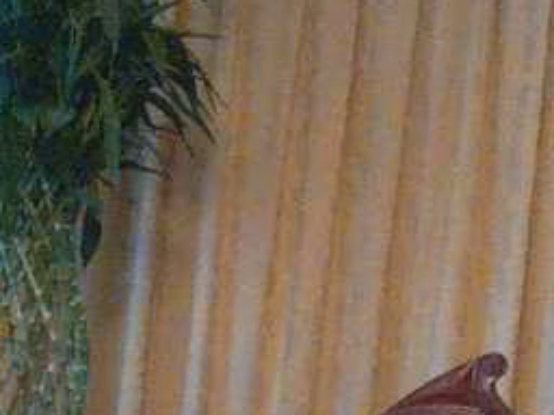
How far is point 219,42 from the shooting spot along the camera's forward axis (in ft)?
8.422

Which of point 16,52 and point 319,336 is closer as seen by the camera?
point 16,52

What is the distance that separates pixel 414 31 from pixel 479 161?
0.415m

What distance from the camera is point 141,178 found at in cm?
255.0

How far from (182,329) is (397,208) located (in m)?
0.715

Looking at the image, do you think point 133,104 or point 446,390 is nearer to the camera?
point 446,390

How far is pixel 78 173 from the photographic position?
6.271 feet

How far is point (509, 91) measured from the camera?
2.340 metres

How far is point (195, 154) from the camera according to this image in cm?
254.8

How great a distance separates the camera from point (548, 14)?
2.337 m

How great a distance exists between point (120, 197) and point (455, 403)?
1.220 metres

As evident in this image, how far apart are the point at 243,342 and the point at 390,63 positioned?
0.902 m

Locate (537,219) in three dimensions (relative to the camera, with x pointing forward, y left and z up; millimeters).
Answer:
(2290, -712, -33)

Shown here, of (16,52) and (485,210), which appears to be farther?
(485,210)

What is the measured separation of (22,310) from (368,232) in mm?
985

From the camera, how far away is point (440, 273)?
2.330m

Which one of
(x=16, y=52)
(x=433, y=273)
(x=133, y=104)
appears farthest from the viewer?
(x=433, y=273)

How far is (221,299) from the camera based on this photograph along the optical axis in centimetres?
248.3

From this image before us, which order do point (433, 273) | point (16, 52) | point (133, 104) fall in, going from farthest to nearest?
point (433, 273) → point (133, 104) → point (16, 52)

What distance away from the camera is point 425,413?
178.7cm

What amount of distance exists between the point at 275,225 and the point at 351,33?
1.938 ft

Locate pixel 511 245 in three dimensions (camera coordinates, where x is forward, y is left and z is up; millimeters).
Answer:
(2287, -641, -104)

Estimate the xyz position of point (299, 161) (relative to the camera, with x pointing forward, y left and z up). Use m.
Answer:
(2.471, -0.068, 0.130)
